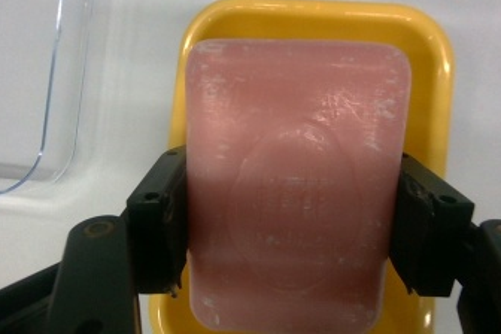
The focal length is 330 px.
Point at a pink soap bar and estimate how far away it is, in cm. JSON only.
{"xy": [295, 178], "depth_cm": 6.7}
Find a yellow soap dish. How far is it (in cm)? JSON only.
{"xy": [430, 66], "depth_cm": 10.7}
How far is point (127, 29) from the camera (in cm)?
15.6
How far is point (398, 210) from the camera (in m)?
0.074
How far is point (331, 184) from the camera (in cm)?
6.8
